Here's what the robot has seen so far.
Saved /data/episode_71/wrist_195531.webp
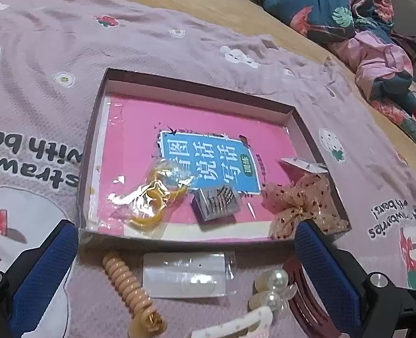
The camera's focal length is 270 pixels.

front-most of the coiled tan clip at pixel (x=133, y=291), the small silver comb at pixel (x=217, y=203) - The coiled tan clip
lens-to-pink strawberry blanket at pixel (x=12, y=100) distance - 25.6 cm
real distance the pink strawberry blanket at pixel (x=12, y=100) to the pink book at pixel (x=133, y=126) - 16.4 cm
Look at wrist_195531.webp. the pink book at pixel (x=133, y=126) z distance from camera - 32.1 cm
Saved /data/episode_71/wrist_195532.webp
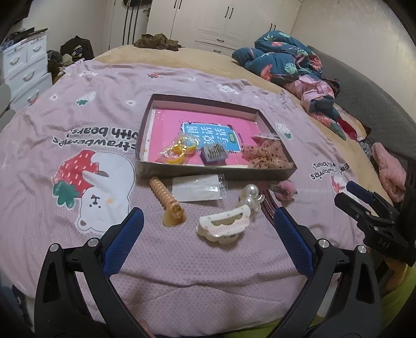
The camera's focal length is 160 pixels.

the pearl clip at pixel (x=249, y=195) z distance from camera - 23.8 cm
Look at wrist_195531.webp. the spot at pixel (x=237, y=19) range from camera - 81.9 cm
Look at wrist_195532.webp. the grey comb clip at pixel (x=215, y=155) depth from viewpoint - 29.3 cm
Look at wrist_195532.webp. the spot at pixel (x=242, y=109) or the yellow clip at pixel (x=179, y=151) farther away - The spot at pixel (x=242, y=109)
